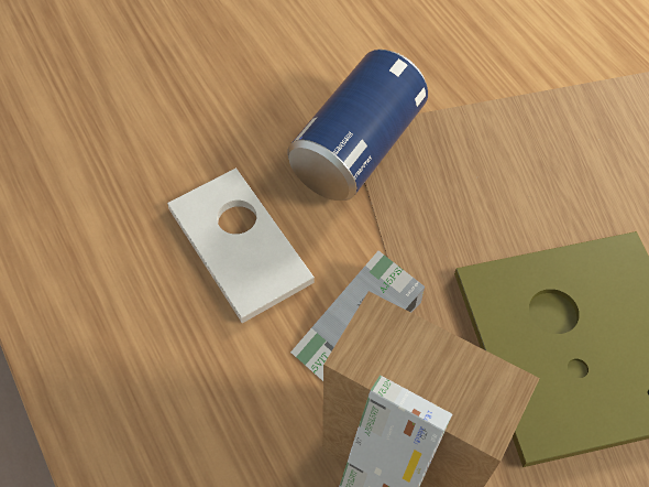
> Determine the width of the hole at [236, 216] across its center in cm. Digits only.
3.3
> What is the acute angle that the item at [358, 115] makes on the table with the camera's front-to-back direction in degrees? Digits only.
33
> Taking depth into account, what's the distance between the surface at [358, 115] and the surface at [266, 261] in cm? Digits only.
13.6
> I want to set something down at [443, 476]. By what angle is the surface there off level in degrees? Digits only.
90
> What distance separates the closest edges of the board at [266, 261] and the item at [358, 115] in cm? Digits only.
3.7
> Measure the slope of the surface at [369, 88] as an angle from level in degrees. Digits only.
0
